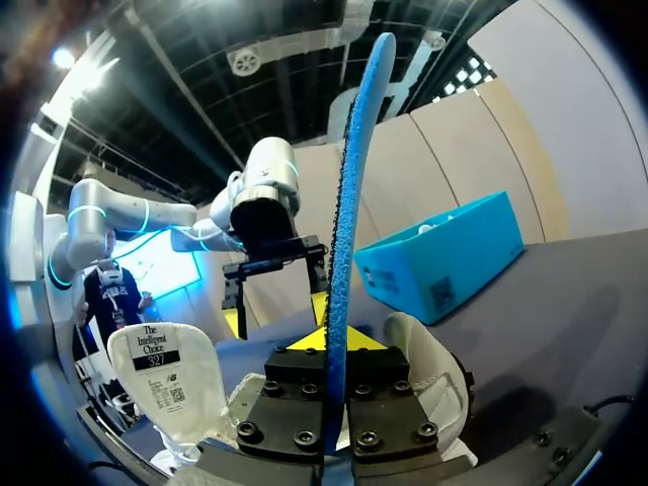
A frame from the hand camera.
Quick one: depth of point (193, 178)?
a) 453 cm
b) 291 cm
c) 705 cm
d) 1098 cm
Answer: a
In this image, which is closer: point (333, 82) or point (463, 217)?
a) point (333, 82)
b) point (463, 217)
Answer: b
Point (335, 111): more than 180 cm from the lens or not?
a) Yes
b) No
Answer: a
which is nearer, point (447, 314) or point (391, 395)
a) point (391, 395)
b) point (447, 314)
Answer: a
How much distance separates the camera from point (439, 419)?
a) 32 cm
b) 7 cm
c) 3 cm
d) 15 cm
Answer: b
